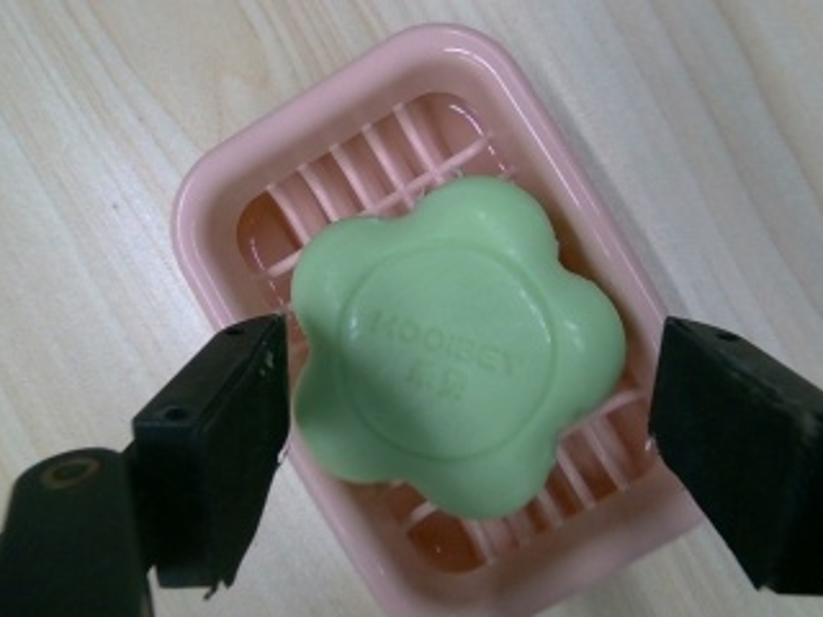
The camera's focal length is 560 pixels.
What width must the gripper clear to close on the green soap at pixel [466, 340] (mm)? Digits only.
57
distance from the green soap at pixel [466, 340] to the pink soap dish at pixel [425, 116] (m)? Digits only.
0.059
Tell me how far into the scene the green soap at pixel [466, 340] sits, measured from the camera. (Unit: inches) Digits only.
3.9
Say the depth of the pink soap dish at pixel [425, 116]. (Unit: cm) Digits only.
12.9
